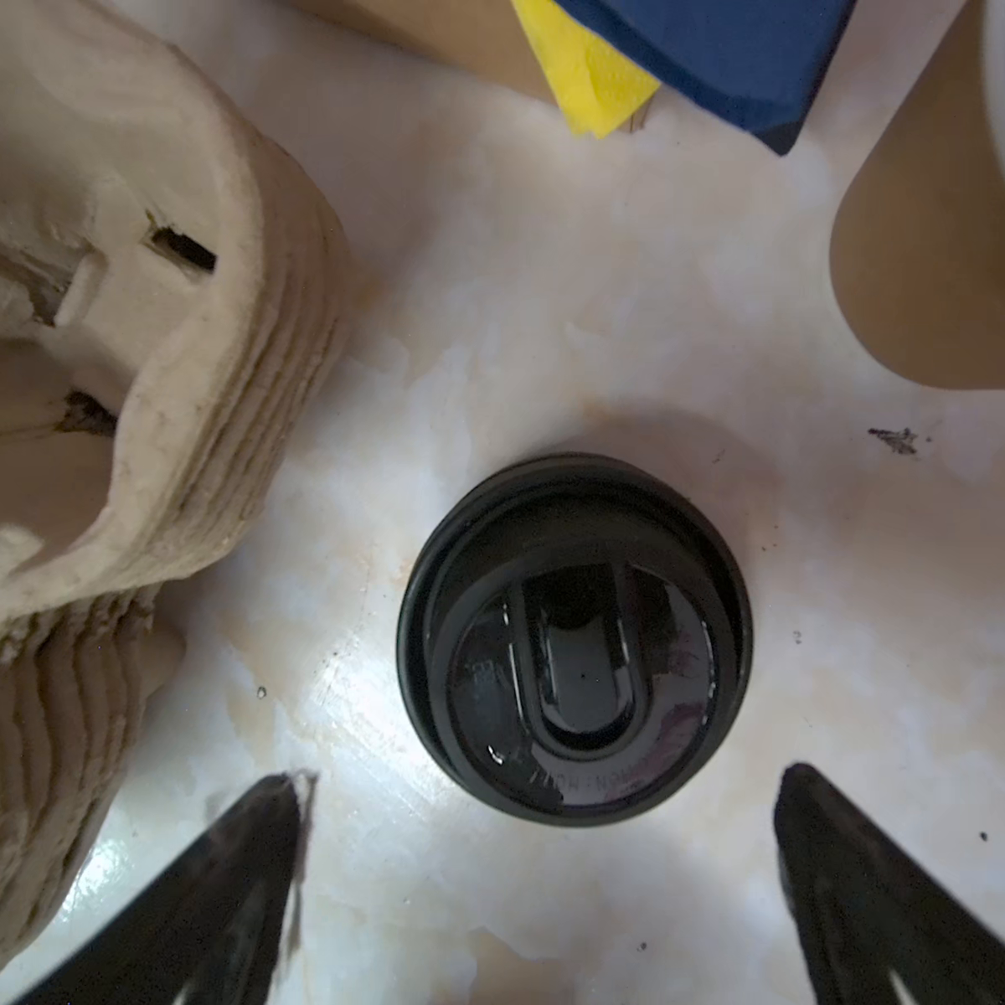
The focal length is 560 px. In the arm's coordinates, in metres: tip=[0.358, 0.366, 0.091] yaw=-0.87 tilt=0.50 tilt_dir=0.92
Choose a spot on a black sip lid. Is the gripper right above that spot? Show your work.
Black sip lid: at (577, 622)
Spot straight below the gripper: (545, 717)
Offset right in the image ≈ 0.007 m
Offset up in the image ≈ 0.021 m
Image right, in the arm's axes = (cos(yaw), sin(yaw)) = (cos(-0.87), sin(-0.87)) = (0.645, -0.764)
Image up, in the arm's axes = (-sin(yaw), cos(yaw)) = (0.764, 0.645)
Move = offset right × image right + offset up × image up = 0.007 × (0.645, -0.764) + 0.021 × (0.764, 0.645) = (0.021, 0.008) m
Target = tip + move = (0.358, 0.366) + (0.021, 0.008) = (0.379, 0.374) m
Length of the move = √(0.021² + 0.008²) = 0.022 m
Lined up (within 0.02 m)? 0.022 ≥ 0.02, so no
